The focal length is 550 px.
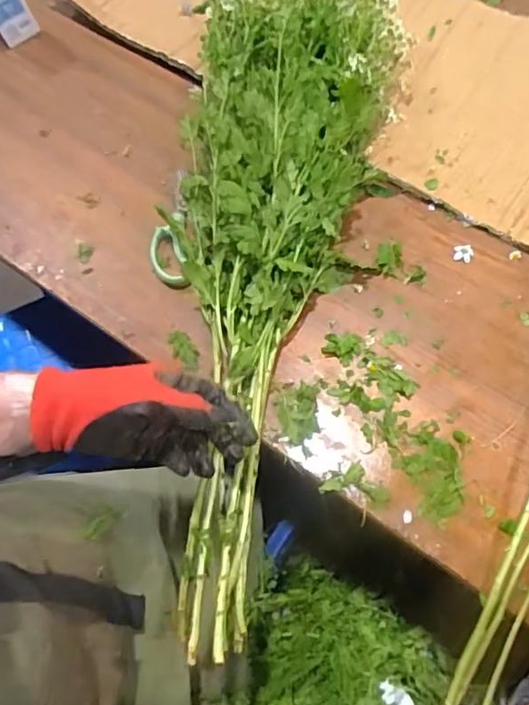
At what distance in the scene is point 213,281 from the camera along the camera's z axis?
582mm

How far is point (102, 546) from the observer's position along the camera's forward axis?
1.937 feet

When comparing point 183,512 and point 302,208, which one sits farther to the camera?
point 183,512

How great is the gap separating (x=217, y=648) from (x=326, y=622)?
0.993 feet

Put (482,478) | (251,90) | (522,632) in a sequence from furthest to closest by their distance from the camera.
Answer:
(251,90) → (482,478) → (522,632)

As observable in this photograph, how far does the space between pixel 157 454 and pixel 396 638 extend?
1.536ft

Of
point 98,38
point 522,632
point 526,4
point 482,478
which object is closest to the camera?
point 522,632

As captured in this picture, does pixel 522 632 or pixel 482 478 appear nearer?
pixel 522 632

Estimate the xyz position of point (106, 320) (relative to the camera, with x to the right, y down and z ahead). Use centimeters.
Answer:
(-17.7, -3.6, 64.4)

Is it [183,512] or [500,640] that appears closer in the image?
[500,640]

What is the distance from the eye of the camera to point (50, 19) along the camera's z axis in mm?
883

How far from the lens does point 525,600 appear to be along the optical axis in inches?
17.67

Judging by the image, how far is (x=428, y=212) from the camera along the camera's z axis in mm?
619

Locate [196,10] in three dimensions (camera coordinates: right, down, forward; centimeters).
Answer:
(-9.4, -48.7, 79.4)

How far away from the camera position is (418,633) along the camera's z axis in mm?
717

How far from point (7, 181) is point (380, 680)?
813 mm

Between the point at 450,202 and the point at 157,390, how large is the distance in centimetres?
39.9

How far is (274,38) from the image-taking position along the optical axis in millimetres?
626

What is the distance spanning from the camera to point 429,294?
0.579 metres

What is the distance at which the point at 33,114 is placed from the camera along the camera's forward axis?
818 mm

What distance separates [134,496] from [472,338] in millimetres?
411

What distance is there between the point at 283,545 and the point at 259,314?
1.218ft

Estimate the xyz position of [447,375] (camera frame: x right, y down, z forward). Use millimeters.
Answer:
(187, 24, 541)
